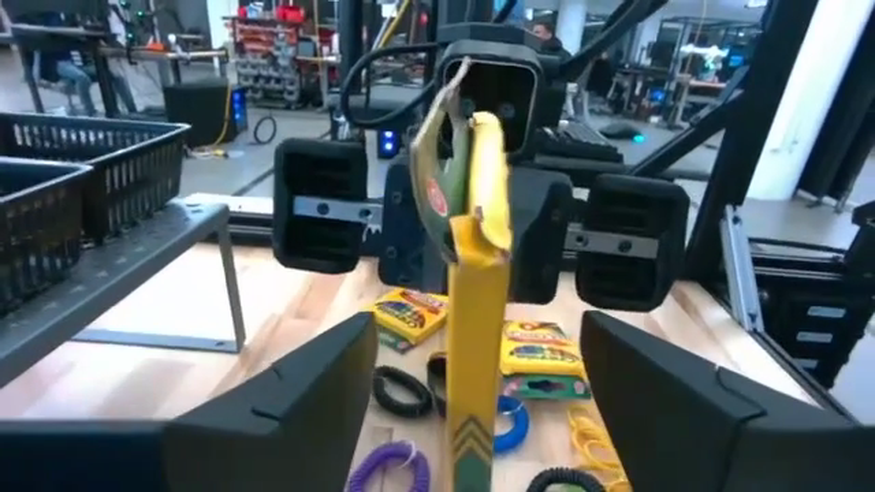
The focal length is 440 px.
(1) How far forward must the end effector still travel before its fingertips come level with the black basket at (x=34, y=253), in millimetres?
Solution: 96mm.
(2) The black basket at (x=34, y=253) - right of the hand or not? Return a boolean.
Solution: False
